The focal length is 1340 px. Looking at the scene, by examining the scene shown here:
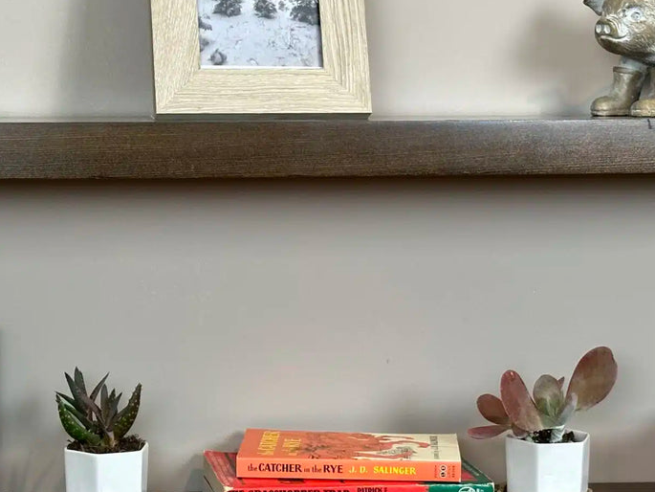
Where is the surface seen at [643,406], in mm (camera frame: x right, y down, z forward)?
(344, 175, 1481)

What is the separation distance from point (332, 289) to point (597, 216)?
297mm

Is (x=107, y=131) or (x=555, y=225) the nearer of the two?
(x=107, y=131)

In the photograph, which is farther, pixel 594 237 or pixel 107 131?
pixel 594 237

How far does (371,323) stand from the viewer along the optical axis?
143 cm

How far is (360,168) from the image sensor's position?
1253 mm

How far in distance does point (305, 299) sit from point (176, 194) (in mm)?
176

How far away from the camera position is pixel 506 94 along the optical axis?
1.43m

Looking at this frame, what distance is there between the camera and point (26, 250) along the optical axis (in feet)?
4.44

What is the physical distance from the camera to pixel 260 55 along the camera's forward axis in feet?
4.21

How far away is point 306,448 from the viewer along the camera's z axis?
1321mm

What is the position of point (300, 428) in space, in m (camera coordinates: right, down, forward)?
(-0.03, 0.20, 1.43)

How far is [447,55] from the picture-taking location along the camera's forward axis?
142 cm

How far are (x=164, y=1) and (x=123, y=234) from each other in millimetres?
249

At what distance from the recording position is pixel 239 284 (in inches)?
55.1

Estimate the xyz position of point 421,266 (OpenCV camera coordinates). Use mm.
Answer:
(99, 22, 1434)

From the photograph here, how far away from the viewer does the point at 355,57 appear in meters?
1.30

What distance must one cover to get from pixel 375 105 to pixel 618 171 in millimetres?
262

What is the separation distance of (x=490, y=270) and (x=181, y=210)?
34 centimetres

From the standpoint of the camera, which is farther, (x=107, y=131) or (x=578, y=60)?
(x=578, y=60)

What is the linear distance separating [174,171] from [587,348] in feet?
1.71
